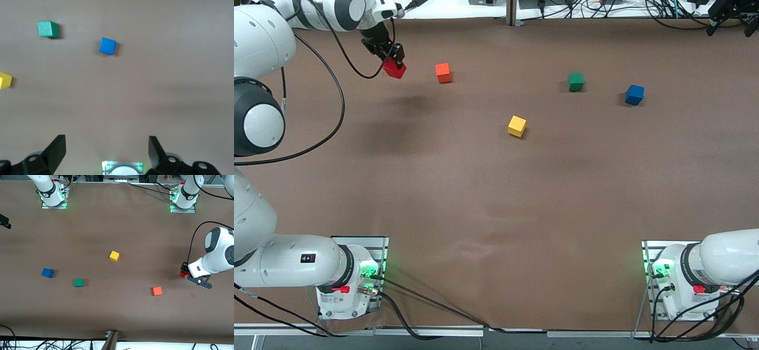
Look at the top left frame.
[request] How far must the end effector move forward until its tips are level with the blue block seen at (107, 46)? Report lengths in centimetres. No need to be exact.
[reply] 33 centimetres ahead.
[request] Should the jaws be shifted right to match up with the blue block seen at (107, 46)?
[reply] no
